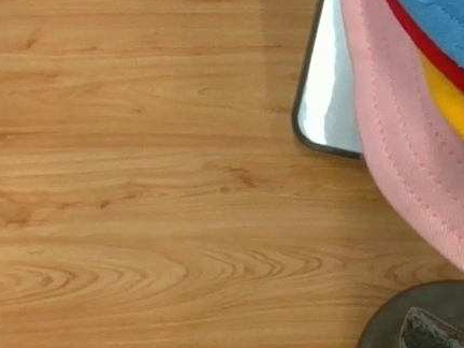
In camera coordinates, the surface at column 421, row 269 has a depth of 52.9 cm.
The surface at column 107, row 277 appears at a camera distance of 51.7 cm.
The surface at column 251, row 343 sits 49.0 cm from the camera.
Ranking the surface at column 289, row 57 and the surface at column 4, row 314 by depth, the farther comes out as the surface at column 289, row 57.
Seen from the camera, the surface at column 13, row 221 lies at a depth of 54.3 cm.
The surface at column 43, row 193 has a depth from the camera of 55.9 cm.
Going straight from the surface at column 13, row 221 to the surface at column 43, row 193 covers 3.4 cm.
